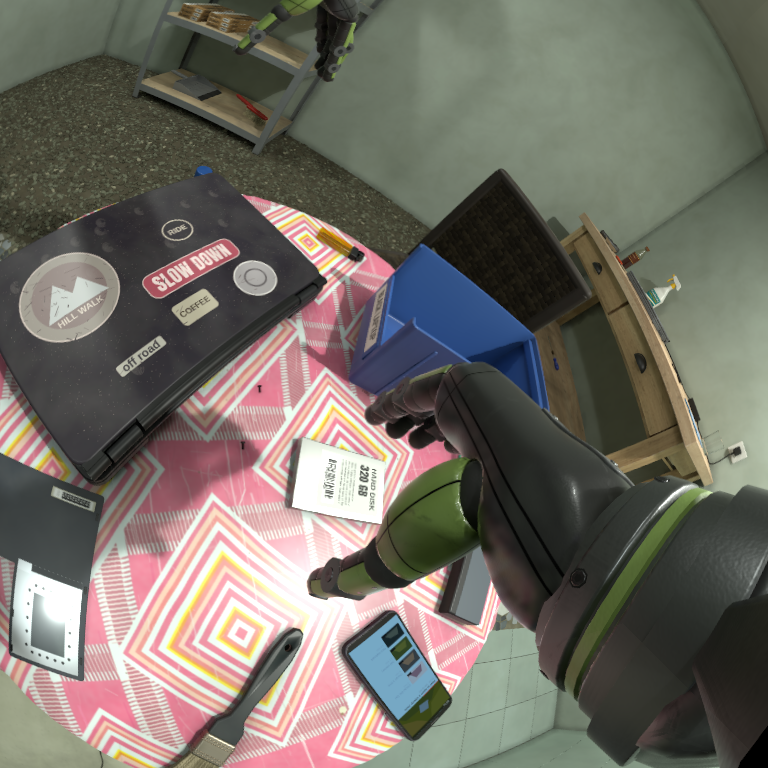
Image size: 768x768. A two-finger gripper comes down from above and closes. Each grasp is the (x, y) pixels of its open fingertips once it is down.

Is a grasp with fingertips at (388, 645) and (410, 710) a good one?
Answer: No

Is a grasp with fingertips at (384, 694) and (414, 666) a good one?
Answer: No

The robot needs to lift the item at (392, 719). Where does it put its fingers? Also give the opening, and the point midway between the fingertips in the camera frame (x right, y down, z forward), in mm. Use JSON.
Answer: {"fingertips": [[369, 707], [427, 654]], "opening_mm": 90, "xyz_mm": [16, 303, 273]}

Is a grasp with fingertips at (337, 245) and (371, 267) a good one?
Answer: Yes

